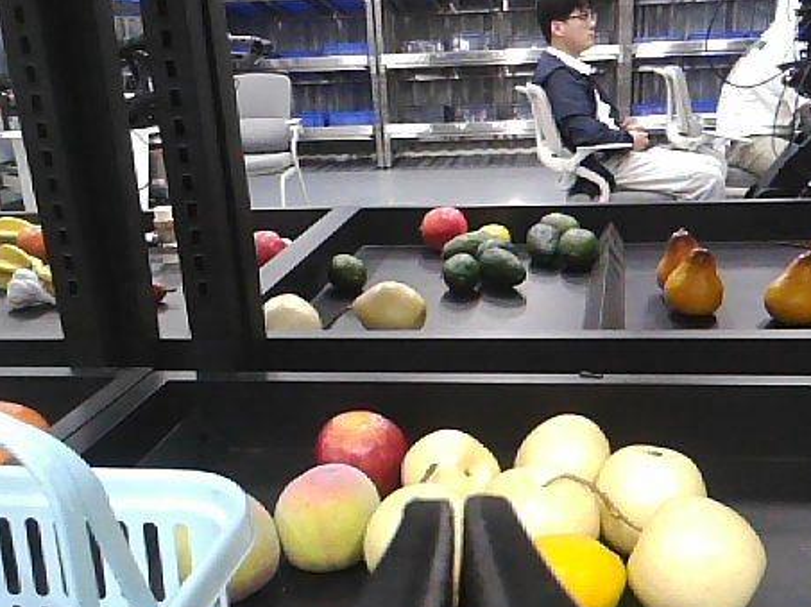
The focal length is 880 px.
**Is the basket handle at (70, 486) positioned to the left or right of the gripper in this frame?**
Left, no doubt.

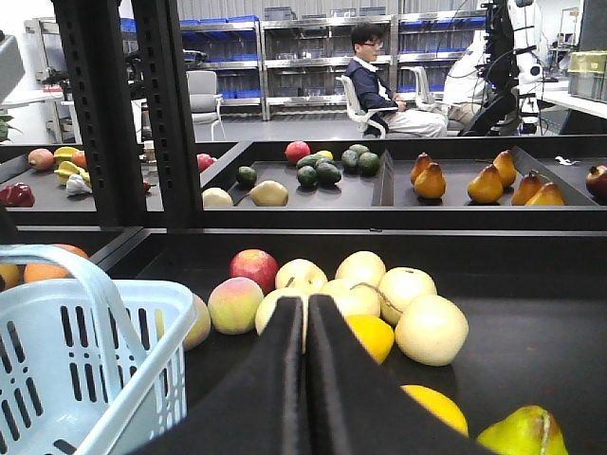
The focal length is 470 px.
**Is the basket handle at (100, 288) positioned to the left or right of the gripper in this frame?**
Left, no doubt.

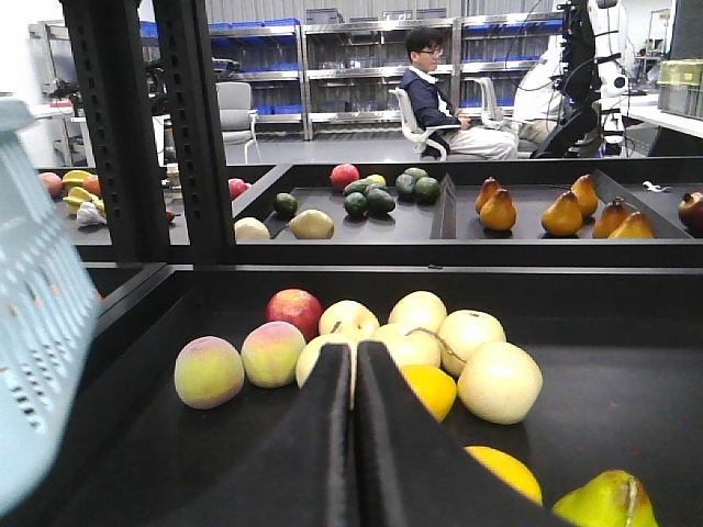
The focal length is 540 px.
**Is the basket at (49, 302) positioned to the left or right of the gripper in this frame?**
Left, no doubt.

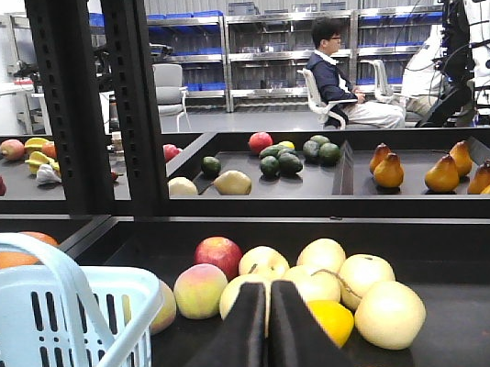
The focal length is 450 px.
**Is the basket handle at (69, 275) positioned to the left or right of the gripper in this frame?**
Left, no doubt.

